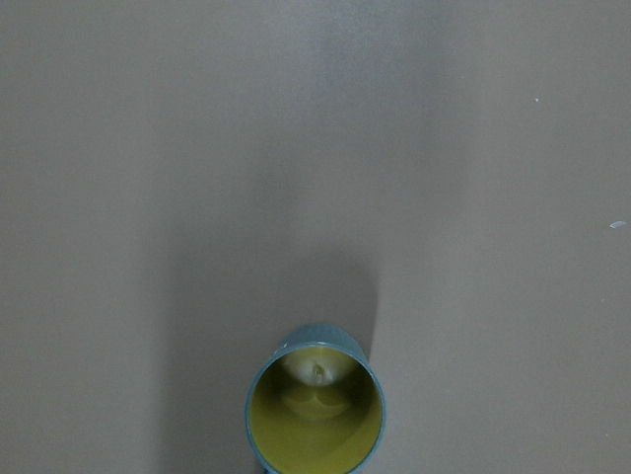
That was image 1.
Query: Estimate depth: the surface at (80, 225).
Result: 0.370 metres
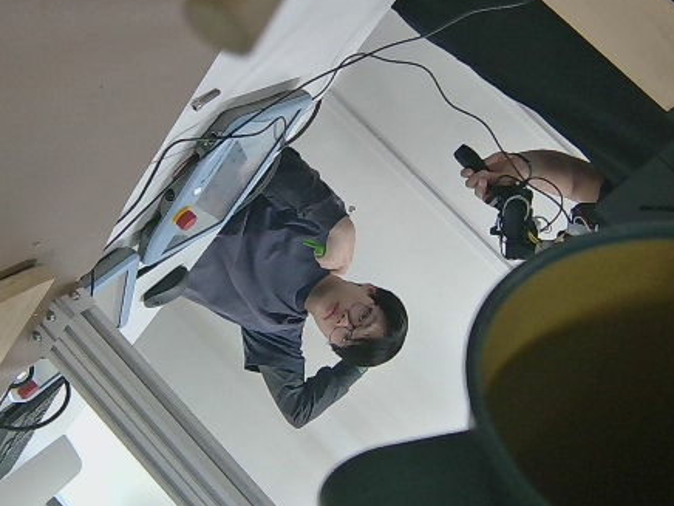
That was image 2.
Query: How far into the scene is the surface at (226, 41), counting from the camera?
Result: 0.079 metres
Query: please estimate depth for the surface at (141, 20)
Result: 0.367 metres
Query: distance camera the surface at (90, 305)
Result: 0.606 metres
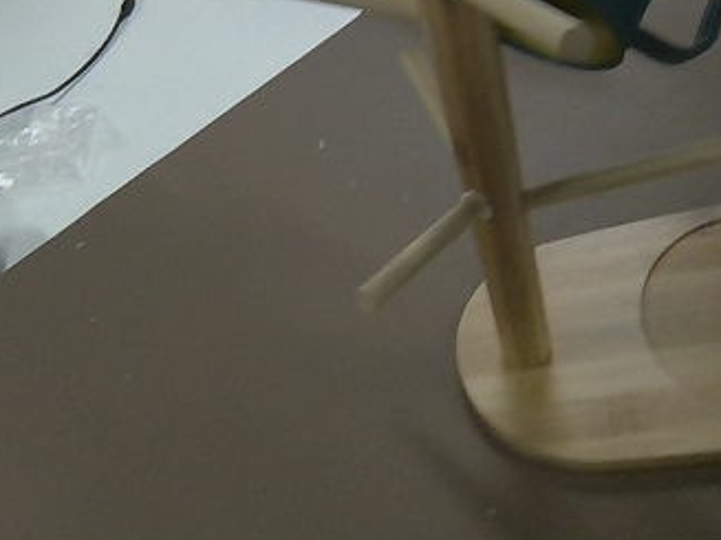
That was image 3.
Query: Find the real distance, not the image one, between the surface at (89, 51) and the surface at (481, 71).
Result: 0.659 metres
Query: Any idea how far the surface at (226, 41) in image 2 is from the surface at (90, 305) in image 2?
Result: 0.567 metres
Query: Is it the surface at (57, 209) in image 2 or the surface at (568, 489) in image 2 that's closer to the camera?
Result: The surface at (568, 489) in image 2
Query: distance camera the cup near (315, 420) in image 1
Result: 0.363 metres
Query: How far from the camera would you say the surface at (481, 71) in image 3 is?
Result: 0.347 metres
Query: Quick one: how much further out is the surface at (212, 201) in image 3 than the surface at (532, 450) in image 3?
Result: 0.156 metres
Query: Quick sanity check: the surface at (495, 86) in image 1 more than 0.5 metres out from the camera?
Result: No
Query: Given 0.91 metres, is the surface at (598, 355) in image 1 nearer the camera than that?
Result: Yes
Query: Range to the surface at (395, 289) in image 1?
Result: 0.370 metres
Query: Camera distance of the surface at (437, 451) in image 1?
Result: 0.366 metres
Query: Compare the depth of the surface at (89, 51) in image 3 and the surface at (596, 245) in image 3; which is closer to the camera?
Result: The surface at (596, 245) in image 3
